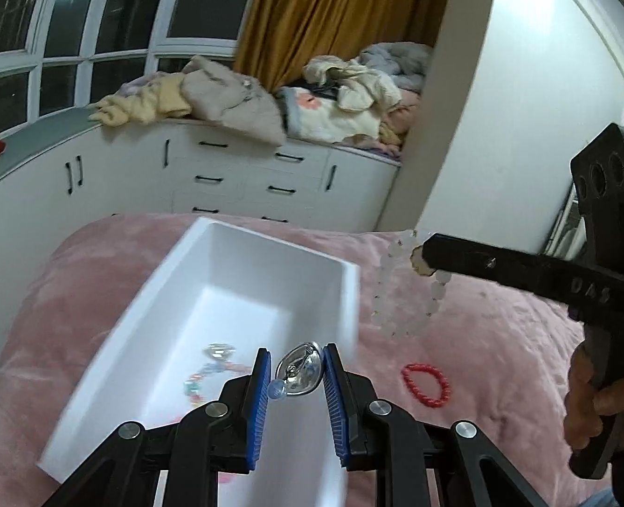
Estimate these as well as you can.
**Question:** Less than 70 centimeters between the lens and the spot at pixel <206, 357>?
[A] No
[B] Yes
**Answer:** B

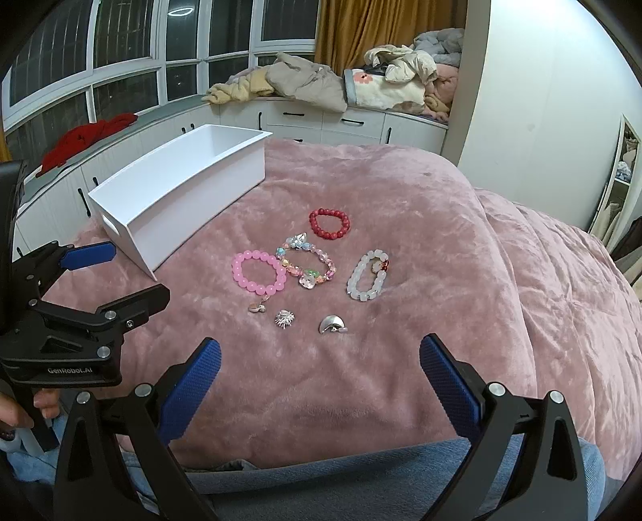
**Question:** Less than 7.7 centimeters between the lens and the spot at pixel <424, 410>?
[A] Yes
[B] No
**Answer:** B

